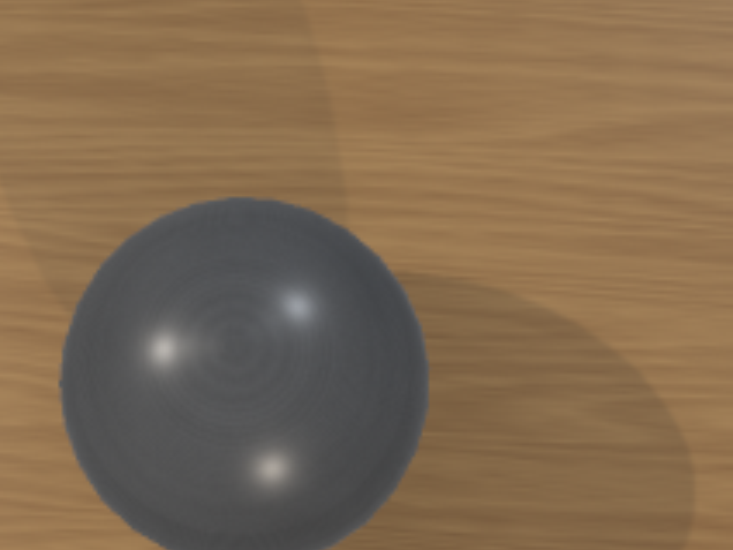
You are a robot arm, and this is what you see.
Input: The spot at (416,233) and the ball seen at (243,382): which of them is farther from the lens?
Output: The spot at (416,233).
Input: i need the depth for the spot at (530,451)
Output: 12.2 inches.
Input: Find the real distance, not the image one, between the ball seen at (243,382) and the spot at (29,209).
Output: 3.8 inches.
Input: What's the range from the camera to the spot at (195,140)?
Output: 12.7 inches.
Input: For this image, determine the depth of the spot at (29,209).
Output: 12.5 inches.
